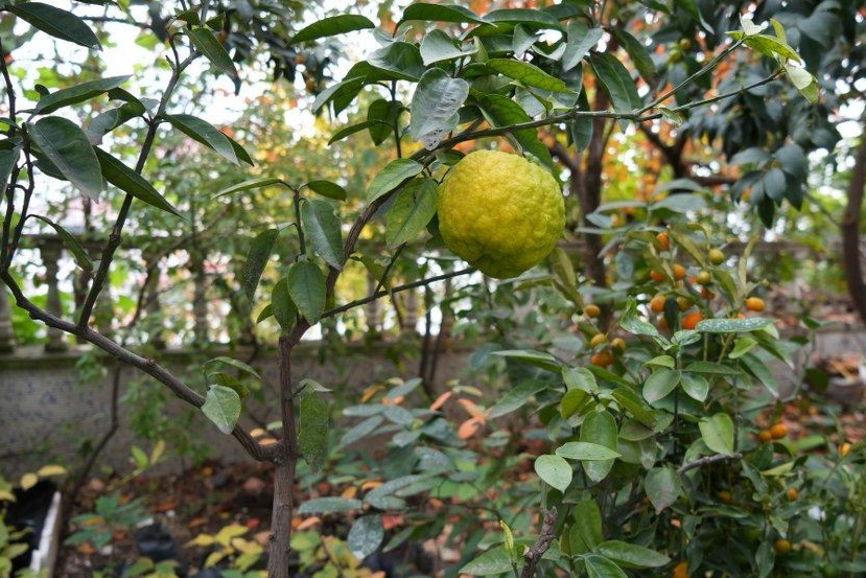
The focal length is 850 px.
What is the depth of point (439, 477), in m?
0.992
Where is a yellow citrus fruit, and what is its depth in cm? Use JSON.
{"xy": [499, 212], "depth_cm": 60.8}
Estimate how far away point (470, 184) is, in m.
0.615
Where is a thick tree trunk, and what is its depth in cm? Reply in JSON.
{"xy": [857, 262], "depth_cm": 235.8}
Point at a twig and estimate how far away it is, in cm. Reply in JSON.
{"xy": [708, 461], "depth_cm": 78.4}
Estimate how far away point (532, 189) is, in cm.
62.0
